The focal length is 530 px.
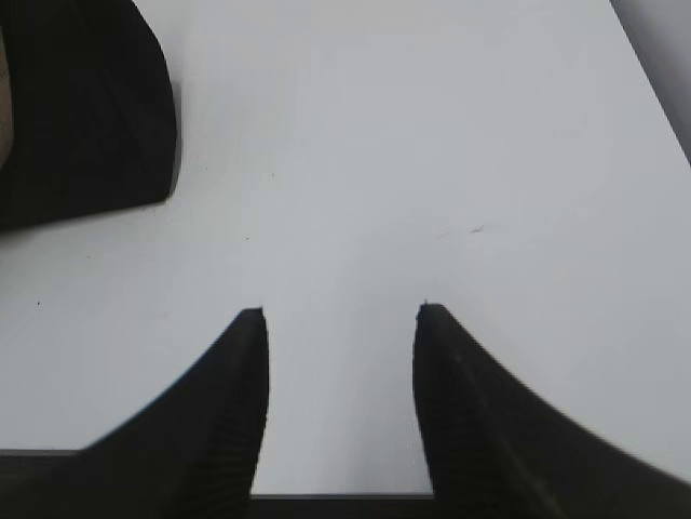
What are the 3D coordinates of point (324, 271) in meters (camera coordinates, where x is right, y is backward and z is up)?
(-0.017, -0.378, -0.023)

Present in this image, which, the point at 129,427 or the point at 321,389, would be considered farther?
the point at 321,389

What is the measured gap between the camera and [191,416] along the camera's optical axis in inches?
3.02

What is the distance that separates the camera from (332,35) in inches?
20.83

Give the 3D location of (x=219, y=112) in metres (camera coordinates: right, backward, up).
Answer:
(-0.115, -0.476, 0.114)

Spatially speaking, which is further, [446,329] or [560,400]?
[560,400]

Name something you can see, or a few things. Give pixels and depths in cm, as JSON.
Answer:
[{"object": "bag", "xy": [87, 108], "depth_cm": 36.1}]

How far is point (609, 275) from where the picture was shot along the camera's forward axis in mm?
367

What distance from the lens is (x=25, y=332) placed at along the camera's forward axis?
36.4 cm

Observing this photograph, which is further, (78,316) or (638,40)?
(638,40)

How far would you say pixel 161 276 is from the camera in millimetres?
383

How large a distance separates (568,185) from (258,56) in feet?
1.015

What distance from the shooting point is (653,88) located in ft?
1.678

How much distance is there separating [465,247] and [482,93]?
0.164 m

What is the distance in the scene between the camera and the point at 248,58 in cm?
51.6

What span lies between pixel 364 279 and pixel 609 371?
165mm

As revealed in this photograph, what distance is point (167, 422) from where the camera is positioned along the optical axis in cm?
7.5

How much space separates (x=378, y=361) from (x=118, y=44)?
0.284 meters
